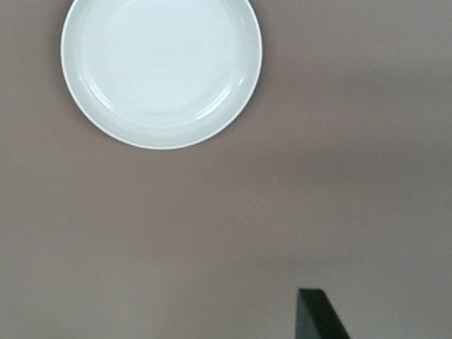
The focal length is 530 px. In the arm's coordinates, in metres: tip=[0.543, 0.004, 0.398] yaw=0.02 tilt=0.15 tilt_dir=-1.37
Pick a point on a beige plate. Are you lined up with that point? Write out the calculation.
Beige plate: at (162, 49)
Where the gripper would land: (154, 66)
Error right in the image: about 0.008 m
Error up in the image: about 0.017 m
Image right, in the arm's axes = (cos(yaw), sin(yaw)) = (cos(0.02), sin(0.02)) = (1.000, 0.020)
Image up, in the arm's axes = (-sin(yaw), cos(yaw)) = (-0.020, 1.000)
Move = error right * image right + error up * image up = 0.008 * (1.000, 0.020) + 0.017 * (-0.020, 1.000) = (0.008, 0.017) m
New position = tip + move = (0.543, 0.004) + (0.008, 0.017) = (0.551, 0.021) m
Distance to move = sqrt(0.008^2 + 0.017^2) = 0.019 m
Lined up (within 0.02 m)? 0.019 < 0.02, so yes
